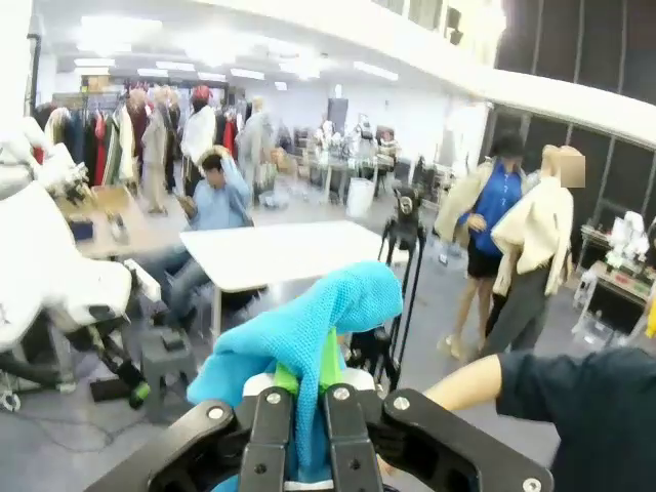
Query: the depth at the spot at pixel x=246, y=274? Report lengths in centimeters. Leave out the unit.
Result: 154.8
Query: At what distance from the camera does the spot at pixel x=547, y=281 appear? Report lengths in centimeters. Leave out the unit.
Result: 191.2
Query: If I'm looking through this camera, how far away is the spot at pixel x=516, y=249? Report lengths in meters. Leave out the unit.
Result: 1.959
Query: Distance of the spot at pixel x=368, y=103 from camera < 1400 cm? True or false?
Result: True
